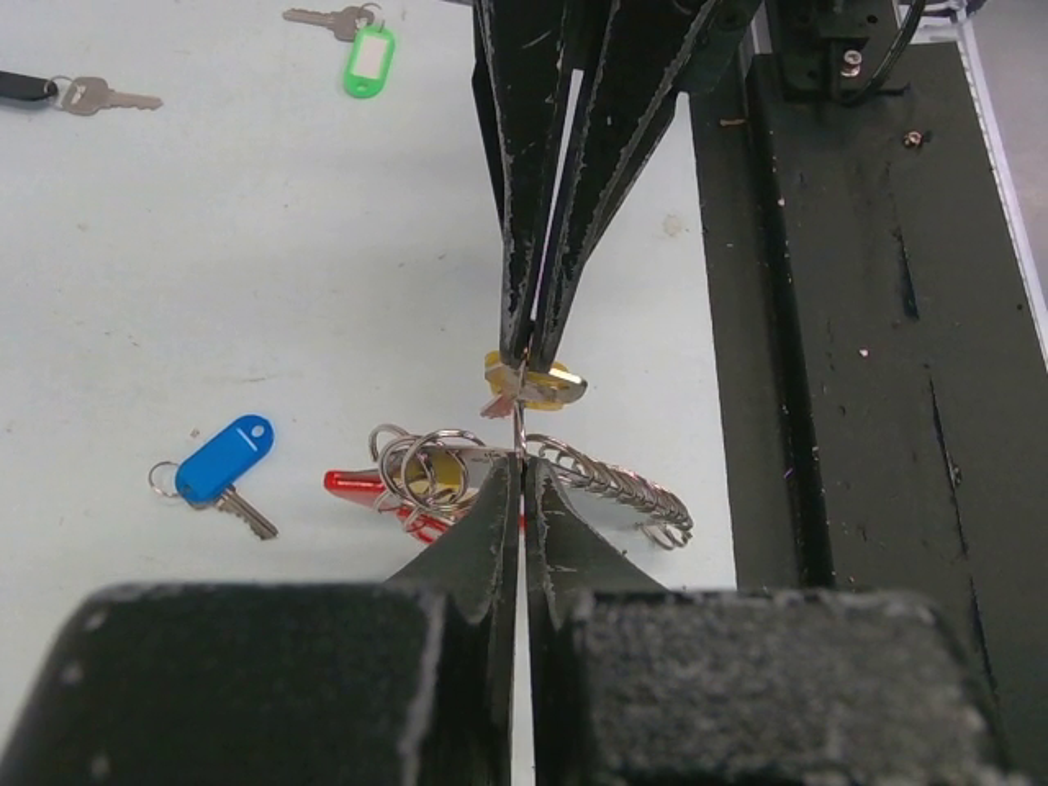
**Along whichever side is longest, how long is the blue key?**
1.9 in

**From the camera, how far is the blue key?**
11.5 in

